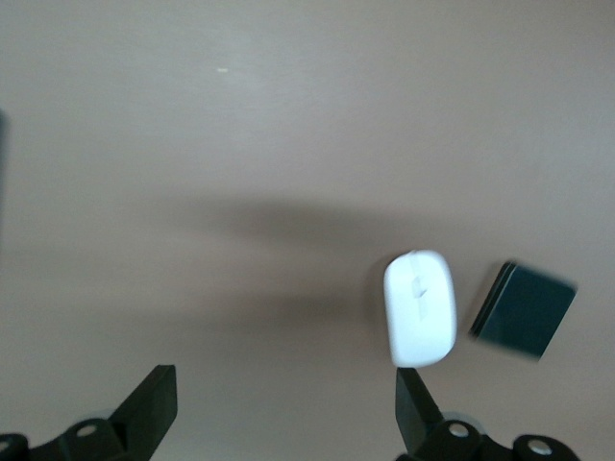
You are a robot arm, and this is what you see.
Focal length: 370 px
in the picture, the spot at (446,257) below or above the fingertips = Above
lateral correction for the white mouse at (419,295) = Right
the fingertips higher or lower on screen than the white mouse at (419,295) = Lower
